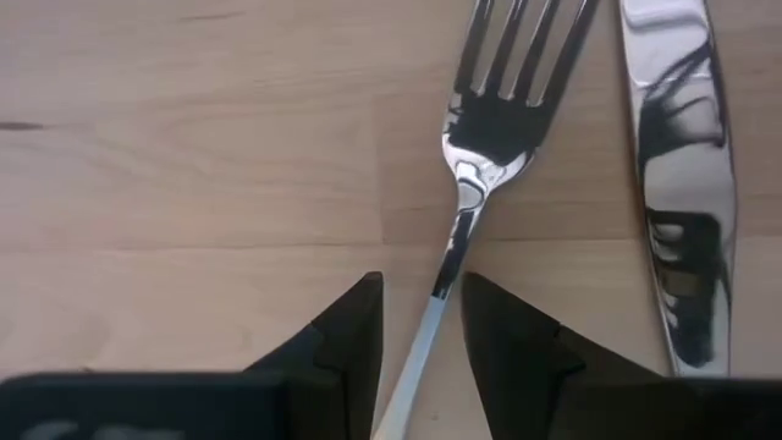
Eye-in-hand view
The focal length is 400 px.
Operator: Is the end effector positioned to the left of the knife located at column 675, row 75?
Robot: Yes
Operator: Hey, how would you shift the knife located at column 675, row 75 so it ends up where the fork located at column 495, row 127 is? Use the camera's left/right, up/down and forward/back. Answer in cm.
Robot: Left by 3.5 cm; down by 0.9 cm; forward by 1.1 cm
